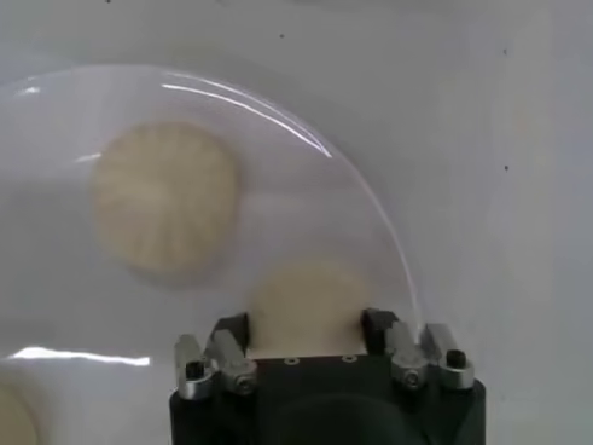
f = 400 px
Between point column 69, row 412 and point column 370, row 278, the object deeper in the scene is point column 370, row 278.
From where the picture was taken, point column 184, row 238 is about 225 millimeters away.
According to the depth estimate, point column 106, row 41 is 241 millimeters from the camera.
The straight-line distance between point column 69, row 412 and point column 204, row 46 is 233 millimeters.
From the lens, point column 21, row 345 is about 209 millimeters away.
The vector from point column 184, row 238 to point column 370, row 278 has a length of 124 millimeters.
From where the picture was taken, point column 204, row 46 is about 259 millimeters away.
